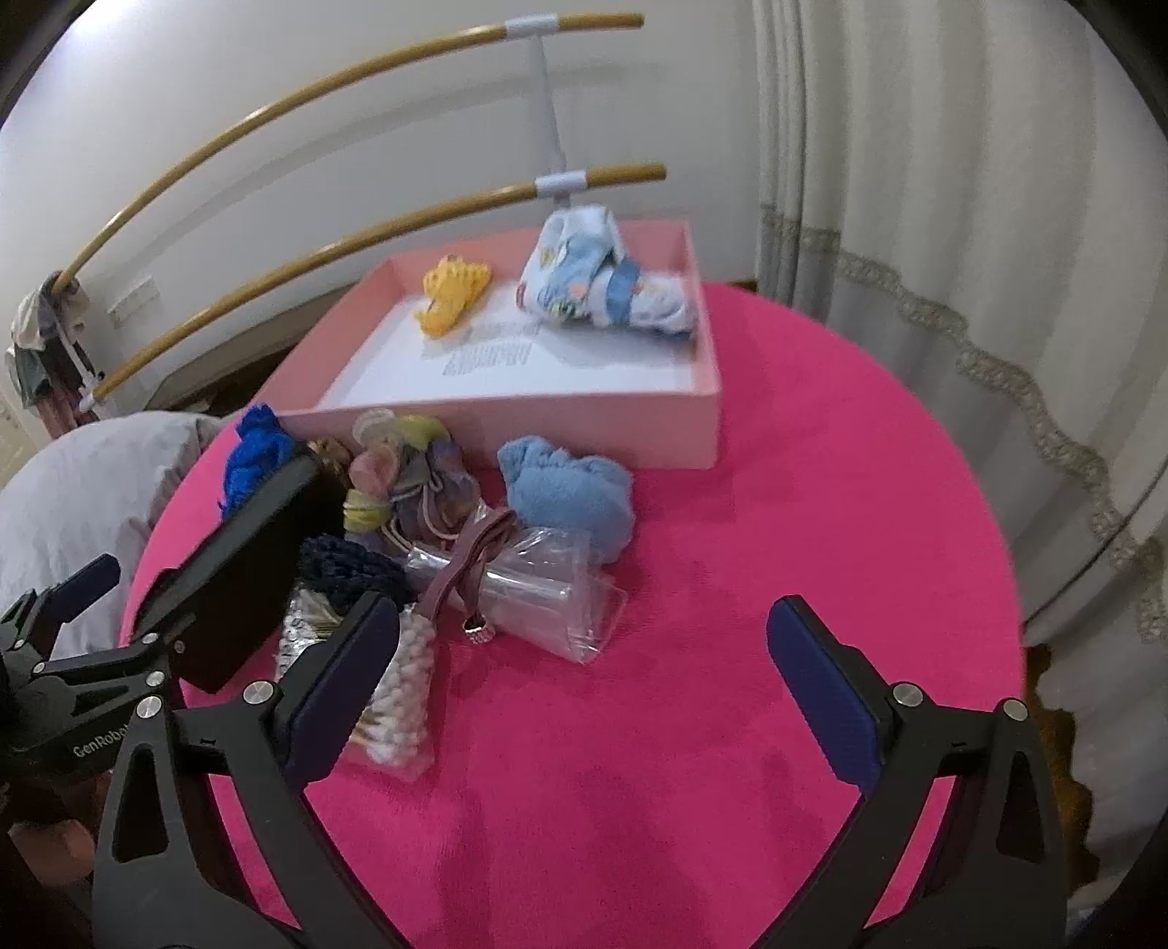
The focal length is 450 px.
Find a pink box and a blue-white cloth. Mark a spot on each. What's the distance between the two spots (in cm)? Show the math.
Pink box: at (630, 396), depth ≈ 17.6 cm
Blue-white cloth: at (553, 489), depth ≈ 15.7 cm
Gap in the image plane ≈ 4.6 cm
Depth gap = 17.6 - 15.7 = 1.9 cm
Distance = √(gap in the image plane² + depth gap²) = √(4.6² + 1.9²) = 5.0 cm
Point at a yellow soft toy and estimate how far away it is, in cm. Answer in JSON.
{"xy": [456, 285], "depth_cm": 32.1}
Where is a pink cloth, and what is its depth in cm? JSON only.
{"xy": [655, 796], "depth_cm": 11.7}
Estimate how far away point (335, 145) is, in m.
0.934
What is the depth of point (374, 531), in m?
0.167
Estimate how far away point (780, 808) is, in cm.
10.5
